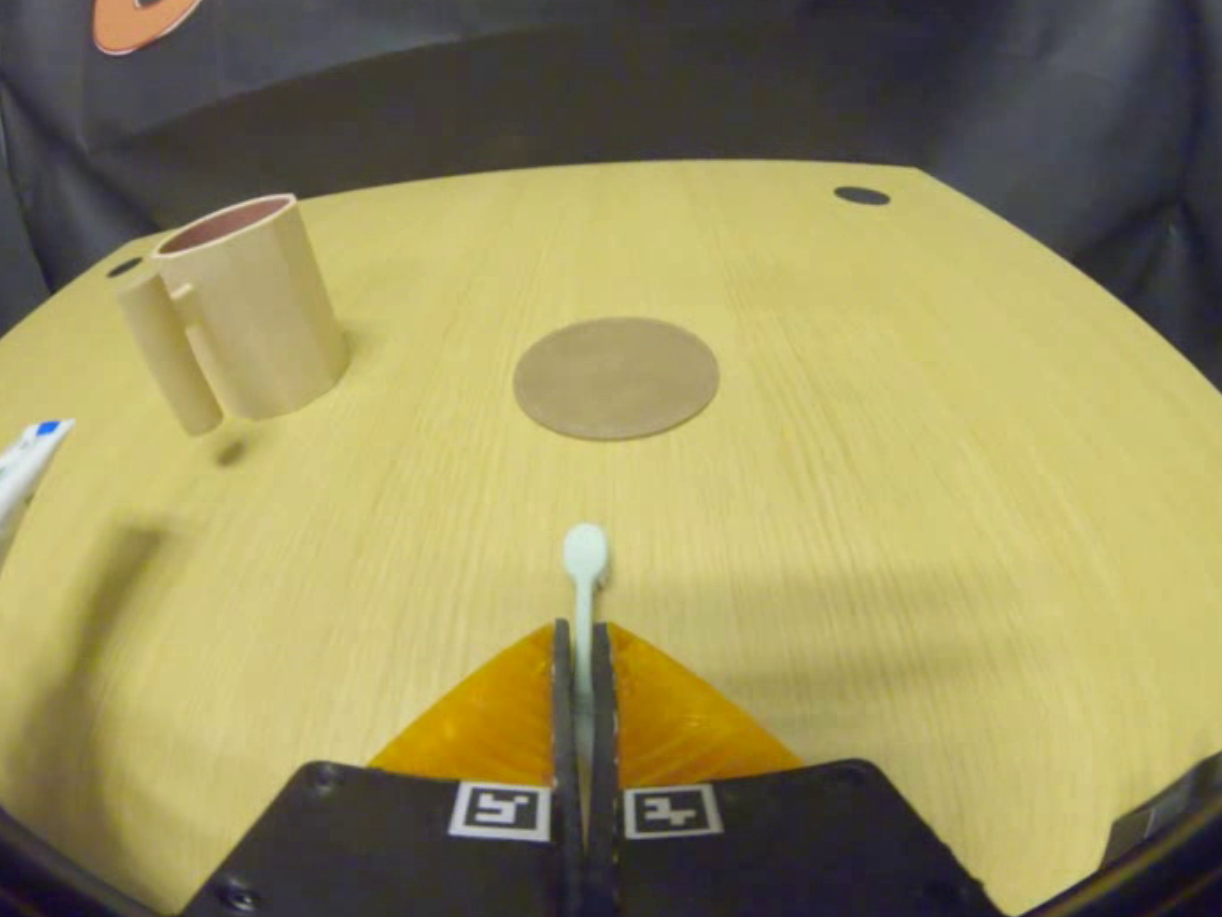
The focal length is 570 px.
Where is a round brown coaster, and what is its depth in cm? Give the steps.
Pixel: (614, 378)
Edge pixels: (514, 380), (718, 380)
Apparent size = 718 − 514 = 204 px
True size ≈ 9.3 cm
Depth = focal length × true size / apparent size = 570 × 9.3 / 204 = 26.0 cm
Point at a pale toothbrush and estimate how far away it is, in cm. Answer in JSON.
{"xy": [581, 568], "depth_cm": 16.4}
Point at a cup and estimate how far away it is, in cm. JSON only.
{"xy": [249, 307], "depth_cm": 20.9}
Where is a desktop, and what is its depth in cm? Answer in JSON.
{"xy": [954, 480], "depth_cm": 18.7}
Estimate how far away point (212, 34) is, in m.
0.46
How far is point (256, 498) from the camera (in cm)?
20.3
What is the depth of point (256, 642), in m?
0.15
